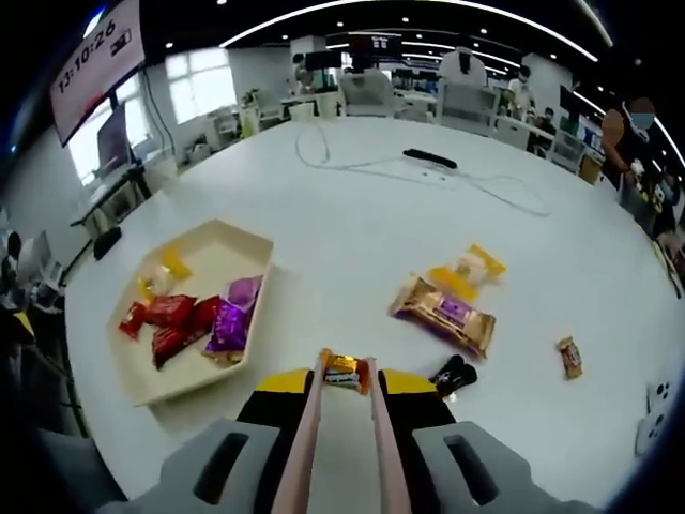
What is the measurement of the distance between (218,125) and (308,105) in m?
3.978

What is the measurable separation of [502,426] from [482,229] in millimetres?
227

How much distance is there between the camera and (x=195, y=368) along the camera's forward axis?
0.140 metres

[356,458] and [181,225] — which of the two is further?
[181,225]

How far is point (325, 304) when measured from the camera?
18.8 cm

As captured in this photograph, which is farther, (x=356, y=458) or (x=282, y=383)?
(x=356, y=458)

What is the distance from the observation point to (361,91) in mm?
1462

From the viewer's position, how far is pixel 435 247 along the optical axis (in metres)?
0.229

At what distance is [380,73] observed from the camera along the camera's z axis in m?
1.233

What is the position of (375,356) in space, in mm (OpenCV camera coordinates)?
(21, 65, 154)

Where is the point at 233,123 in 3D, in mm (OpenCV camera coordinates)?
(-2066, -2609, 3181)

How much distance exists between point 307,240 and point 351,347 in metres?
0.133

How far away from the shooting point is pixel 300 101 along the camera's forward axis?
2760 mm

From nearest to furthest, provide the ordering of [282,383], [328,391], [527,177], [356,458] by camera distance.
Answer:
1. [282,383]
2. [356,458]
3. [328,391]
4. [527,177]

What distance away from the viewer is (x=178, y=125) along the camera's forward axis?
2826 mm

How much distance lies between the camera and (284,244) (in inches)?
9.67

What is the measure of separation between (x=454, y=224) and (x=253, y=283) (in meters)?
0.237

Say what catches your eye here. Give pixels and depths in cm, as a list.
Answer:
- white table (353,214): 27.8 cm
- beige tray (252,252): 21.5 cm
- small orange-wrapped candy (343,371): 13.2 cm
- purple-and-gold snack bar (443,314): 15.4 cm
